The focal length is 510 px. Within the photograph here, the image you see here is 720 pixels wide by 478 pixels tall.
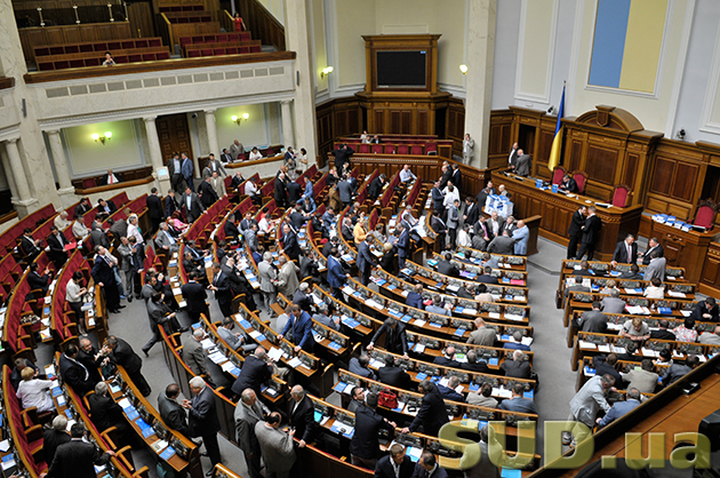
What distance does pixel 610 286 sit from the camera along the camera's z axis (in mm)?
8883

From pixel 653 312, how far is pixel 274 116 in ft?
51.9

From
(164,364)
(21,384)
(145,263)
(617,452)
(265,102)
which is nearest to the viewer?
(617,452)

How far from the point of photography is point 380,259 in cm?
1072

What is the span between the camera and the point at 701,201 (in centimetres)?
1107

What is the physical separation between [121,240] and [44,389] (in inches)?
168

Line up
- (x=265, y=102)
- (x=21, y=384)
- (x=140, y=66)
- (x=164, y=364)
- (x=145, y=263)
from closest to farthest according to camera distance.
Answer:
1. (x=21, y=384)
2. (x=164, y=364)
3. (x=145, y=263)
4. (x=140, y=66)
5. (x=265, y=102)

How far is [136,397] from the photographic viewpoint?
612cm

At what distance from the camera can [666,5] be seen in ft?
38.1

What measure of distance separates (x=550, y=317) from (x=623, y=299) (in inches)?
61.2

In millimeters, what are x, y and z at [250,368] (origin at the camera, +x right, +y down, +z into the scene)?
(-1340, 1592, 6223)

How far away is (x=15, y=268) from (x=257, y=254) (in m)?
4.86

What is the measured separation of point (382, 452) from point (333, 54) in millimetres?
17246

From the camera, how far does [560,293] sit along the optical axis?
32.7 feet

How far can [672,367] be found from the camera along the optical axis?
642 centimetres

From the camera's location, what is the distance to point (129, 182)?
15805mm

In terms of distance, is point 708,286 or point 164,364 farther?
point 708,286

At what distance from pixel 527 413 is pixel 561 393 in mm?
2007

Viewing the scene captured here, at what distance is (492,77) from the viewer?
16062mm

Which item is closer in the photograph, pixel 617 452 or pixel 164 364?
pixel 617 452

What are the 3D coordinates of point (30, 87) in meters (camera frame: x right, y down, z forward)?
(-9.00, -4.14, 13.84)

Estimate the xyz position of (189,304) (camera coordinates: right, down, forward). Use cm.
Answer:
(-290, 112, 861)

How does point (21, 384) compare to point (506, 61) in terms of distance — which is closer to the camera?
point (21, 384)
